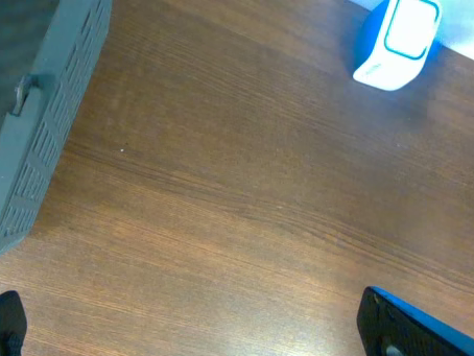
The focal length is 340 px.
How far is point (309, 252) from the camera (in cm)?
51.7
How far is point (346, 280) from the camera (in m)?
0.52
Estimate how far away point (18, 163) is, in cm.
20.0
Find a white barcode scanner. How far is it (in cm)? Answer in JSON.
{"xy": [400, 26], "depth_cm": 51.2}
